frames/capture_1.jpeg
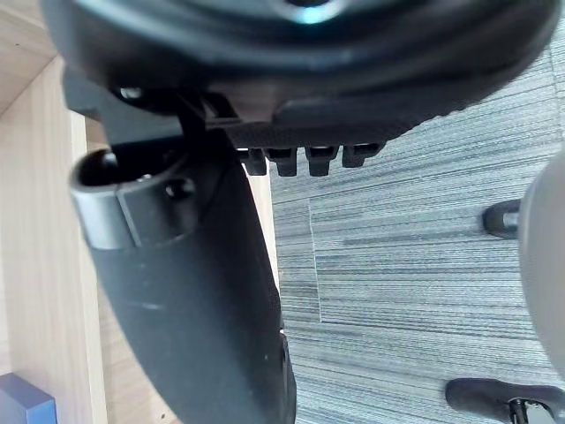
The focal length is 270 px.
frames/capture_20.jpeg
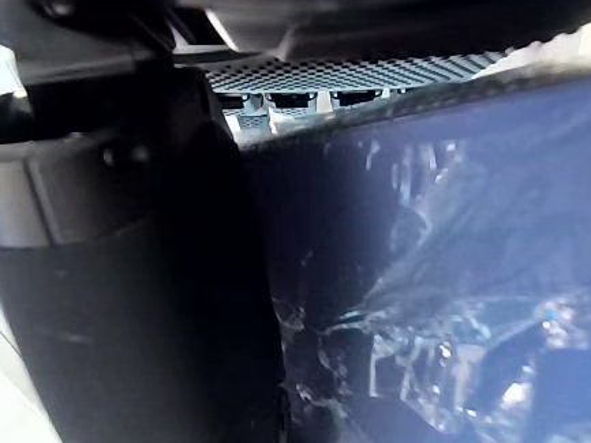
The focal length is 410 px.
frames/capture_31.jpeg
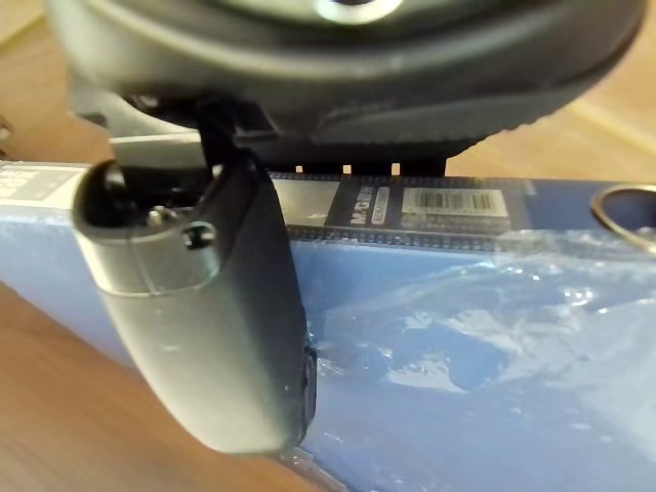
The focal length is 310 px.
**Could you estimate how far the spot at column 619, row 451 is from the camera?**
Depth: 4.1 inches.

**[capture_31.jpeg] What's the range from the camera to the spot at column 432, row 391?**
Depth: 3.8 inches.

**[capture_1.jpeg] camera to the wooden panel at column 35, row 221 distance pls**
16.9 inches from the camera.

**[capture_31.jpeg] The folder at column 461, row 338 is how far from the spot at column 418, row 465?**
They're about 3.2 inches apart.

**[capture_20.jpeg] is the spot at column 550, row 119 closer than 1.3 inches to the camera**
no

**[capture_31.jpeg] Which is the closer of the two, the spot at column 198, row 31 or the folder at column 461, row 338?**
I'd say the spot at column 198, row 31.

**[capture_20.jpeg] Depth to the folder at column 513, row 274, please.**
The depth is 3.0 inches.

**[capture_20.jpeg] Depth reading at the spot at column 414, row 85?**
The spot at column 414, row 85 sits about 3.0 inches away.

